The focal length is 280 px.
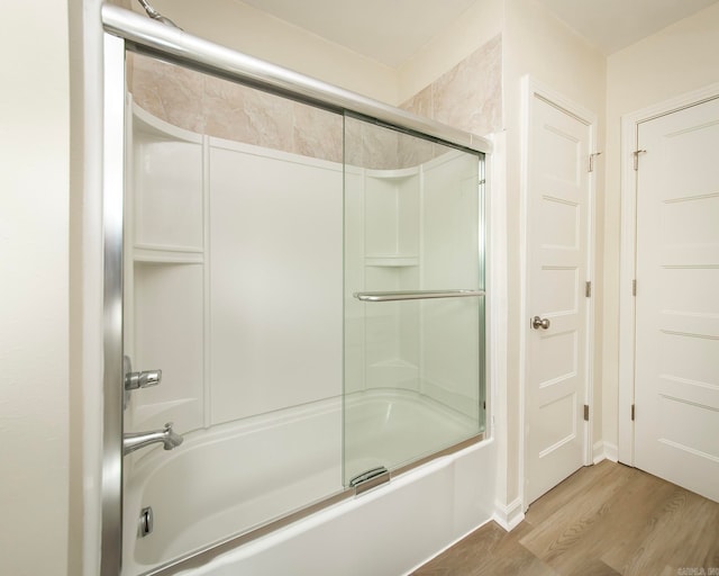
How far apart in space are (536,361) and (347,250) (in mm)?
1121

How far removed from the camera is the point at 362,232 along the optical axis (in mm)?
1052

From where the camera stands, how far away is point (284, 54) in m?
1.50

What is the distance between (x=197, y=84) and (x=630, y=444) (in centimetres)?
299

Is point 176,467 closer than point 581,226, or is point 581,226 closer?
point 176,467

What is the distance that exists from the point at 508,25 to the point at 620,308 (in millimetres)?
1615

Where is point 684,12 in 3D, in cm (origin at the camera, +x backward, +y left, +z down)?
(-136, -158, -133)

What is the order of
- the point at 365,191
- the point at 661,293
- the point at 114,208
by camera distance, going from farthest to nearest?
1. the point at 661,293
2. the point at 365,191
3. the point at 114,208

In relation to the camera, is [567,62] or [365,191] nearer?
[365,191]

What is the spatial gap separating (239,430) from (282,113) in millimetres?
1647

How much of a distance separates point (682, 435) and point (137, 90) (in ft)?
10.0

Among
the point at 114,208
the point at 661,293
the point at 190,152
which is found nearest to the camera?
the point at 114,208

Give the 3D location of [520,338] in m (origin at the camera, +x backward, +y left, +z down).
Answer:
(-1.33, -0.77, 0.24)

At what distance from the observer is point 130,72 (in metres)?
1.10

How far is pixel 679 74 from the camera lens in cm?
143

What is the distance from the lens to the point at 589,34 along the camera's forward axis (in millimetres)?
1506

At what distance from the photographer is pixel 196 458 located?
1.21 m

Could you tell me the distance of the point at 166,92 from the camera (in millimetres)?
1224

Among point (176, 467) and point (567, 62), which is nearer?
point (176, 467)

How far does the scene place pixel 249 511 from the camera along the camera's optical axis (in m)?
1.26

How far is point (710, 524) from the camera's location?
1234mm

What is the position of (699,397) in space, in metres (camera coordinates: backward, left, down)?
(-1.40, -1.70, 0.55)

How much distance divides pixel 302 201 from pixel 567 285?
60.4 inches
